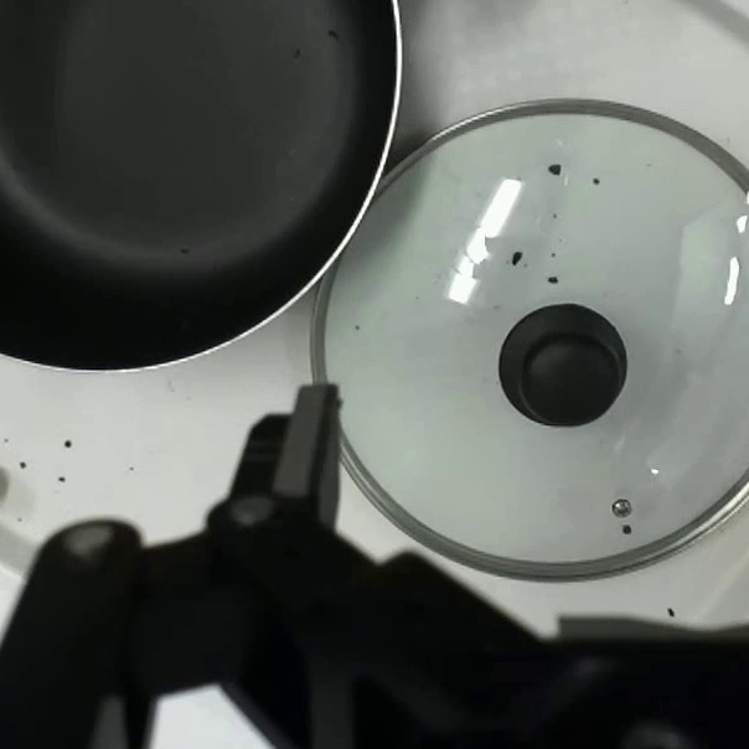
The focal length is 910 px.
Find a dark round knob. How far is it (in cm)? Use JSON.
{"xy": [563, 350], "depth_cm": 45.2}
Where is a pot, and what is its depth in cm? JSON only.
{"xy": [83, 46], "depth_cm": 45.4}
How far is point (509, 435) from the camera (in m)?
0.476
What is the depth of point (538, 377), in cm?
45.4
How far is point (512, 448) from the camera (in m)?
0.477
